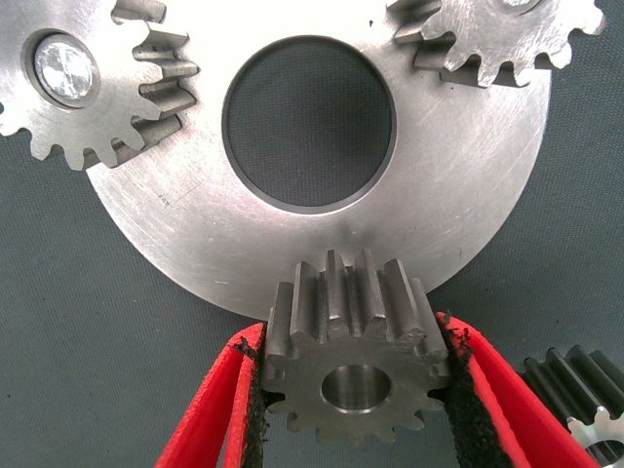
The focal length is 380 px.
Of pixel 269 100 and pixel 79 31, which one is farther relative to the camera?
pixel 269 100

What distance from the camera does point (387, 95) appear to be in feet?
0.359

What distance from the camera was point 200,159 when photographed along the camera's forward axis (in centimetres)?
11.1

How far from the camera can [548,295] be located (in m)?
0.143

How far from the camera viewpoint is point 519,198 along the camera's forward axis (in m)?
0.126

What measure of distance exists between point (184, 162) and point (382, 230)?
0.065 m

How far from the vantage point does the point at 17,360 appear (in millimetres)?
153

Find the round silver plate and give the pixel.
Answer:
[292,250]

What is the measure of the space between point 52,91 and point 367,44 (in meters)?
0.075

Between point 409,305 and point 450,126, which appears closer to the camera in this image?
point 409,305

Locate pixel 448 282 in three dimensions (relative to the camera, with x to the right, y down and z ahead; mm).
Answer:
(48, 20, 139)

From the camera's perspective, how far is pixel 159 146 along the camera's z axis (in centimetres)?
10.9

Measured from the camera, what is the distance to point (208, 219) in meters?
0.119

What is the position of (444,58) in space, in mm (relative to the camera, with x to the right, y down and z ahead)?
(26, -35, 77)

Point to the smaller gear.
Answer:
(355, 367)

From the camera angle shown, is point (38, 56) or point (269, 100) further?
point (269, 100)

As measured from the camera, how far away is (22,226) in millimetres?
128

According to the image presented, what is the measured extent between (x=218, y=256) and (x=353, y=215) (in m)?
0.046

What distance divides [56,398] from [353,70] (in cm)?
18.1
